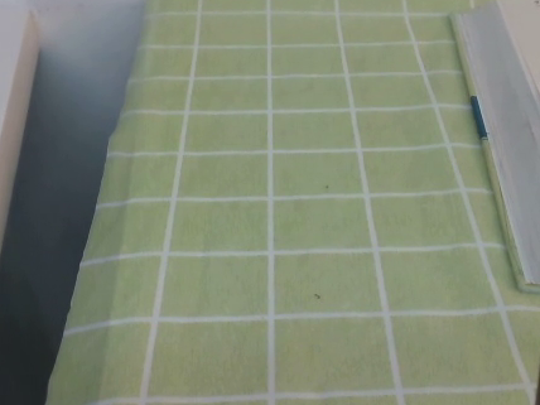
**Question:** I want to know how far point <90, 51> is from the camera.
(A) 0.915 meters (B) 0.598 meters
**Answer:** (B)

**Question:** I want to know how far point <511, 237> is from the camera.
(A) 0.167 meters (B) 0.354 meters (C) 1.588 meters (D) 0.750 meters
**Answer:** (B)

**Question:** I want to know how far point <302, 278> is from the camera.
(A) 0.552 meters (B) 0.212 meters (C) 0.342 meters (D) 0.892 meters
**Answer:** (C)

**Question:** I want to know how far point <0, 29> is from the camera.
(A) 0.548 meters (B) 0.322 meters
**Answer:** (A)

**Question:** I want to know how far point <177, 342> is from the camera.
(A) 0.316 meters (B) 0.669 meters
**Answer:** (A)

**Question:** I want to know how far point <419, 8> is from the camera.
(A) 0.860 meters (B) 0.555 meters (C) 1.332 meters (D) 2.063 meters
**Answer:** (B)

